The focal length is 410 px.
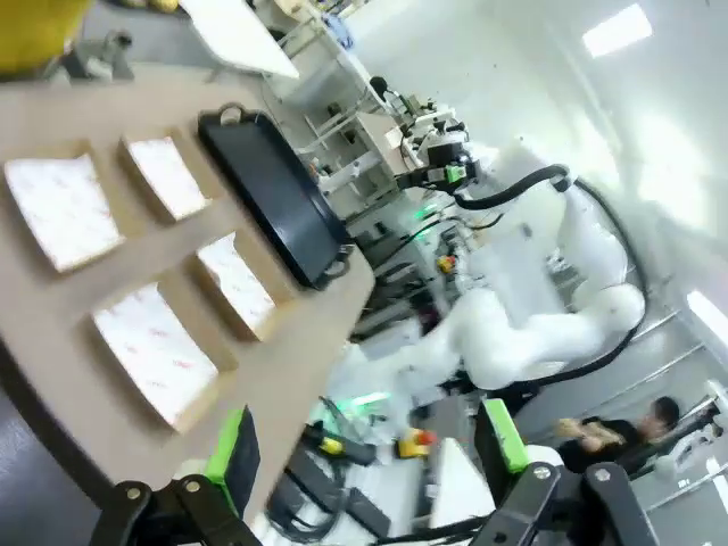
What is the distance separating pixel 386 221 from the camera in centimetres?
245.6

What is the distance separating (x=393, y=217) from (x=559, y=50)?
264.5cm

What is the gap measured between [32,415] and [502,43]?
15.333ft

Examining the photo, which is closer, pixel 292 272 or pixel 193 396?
pixel 193 396

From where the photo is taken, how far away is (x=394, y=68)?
3869 mm

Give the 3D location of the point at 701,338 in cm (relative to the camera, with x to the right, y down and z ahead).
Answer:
(283.4, 49.8, 259.1)

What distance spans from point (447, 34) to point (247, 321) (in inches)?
162.38

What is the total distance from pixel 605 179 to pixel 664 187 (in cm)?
112.8

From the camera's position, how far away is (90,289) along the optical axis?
0.351 m

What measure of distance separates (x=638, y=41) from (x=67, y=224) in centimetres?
305.2

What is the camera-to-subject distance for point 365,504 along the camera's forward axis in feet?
2.550

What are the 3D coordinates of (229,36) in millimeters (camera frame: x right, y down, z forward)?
(-384, -695, 998)

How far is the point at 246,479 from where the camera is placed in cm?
11.2

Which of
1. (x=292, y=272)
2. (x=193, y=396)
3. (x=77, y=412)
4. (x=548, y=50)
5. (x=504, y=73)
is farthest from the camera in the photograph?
(x=504, y=73)

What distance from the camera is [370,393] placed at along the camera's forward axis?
92.4cm

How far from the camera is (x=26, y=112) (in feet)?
1.127

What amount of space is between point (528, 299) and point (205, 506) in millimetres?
2798

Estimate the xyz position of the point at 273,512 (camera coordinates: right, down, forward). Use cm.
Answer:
(-14.3, 37.3, 57.5)

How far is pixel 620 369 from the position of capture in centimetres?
303.2

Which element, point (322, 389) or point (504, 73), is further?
point (504, 73)

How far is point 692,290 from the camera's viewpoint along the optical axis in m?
2.883

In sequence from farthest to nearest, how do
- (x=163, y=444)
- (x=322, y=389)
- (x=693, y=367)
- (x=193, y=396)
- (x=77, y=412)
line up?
(x=693, y=367) → (x=322, y=389) → (x=193, y=396) → (x=163, y=444) → (x=77, y=412)

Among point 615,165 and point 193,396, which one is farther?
point 615,165
